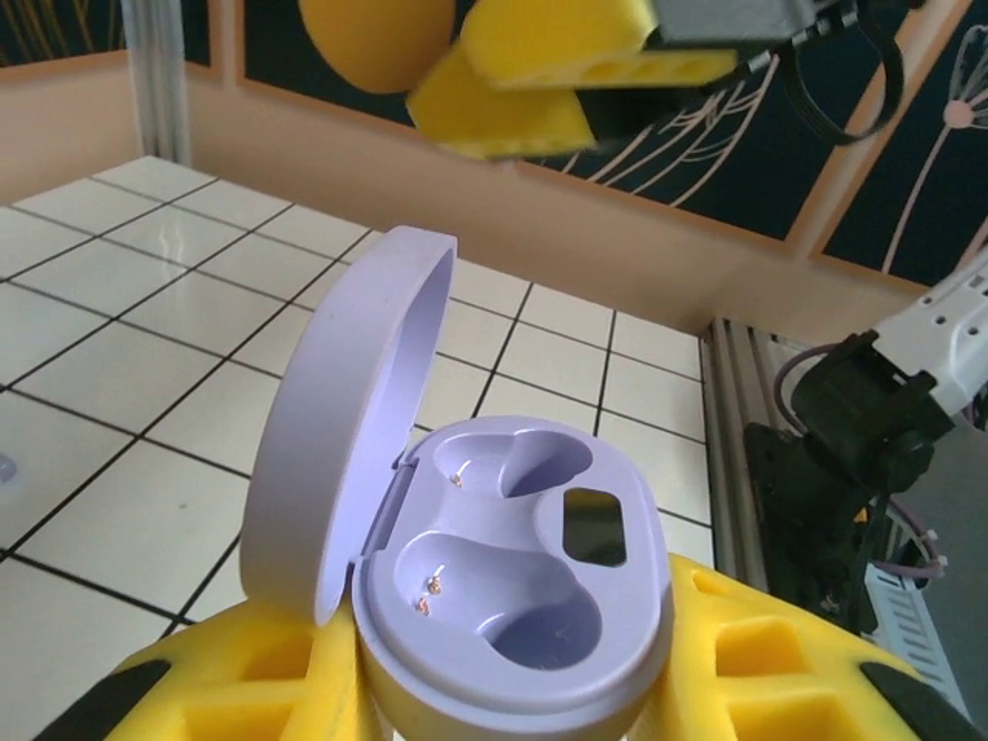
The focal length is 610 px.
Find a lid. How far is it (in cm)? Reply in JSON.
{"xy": [348, 400], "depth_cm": 5.9}
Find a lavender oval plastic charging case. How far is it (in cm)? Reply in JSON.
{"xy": [496, 548], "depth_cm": 8.0}
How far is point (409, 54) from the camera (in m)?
0.669
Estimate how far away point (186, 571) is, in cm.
33.7
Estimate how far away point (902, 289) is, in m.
0.683
